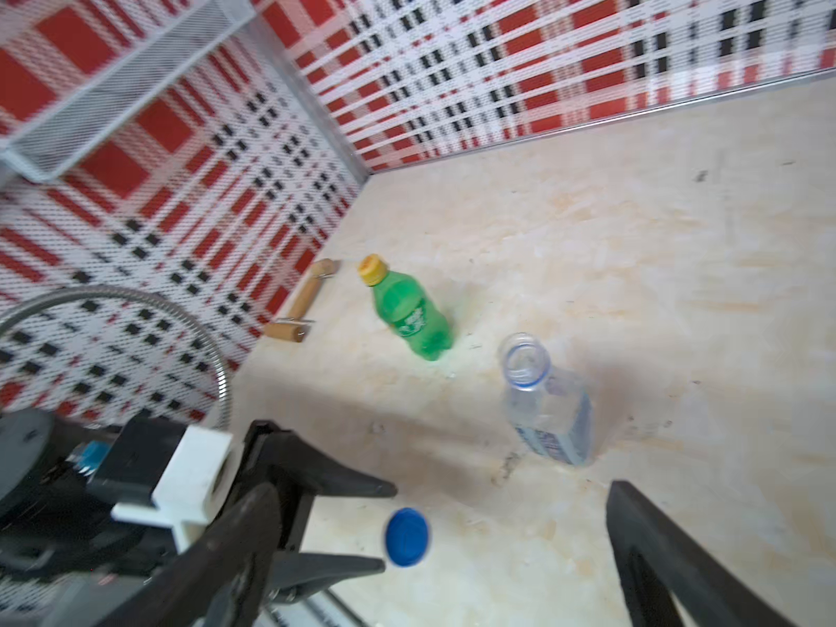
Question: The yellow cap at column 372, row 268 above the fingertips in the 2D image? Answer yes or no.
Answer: Yes.

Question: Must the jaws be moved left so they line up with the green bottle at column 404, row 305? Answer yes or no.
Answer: yes

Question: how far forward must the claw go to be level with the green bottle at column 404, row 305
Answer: Approximately 29.8 centimetres.

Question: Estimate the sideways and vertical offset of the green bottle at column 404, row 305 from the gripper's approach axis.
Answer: It's 4.8 centimetres to the left and 8.9 centimetres down in the gripper's frame.

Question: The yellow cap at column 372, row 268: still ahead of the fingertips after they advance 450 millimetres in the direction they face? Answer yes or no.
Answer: no

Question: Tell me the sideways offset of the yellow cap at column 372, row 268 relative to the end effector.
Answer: Around 7.9 centimetres to the left.

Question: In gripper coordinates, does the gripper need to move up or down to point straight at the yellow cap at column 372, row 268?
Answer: To aim directly at the yellow cap at column 372, row 268, the end effector must shift, in its own frame, down.

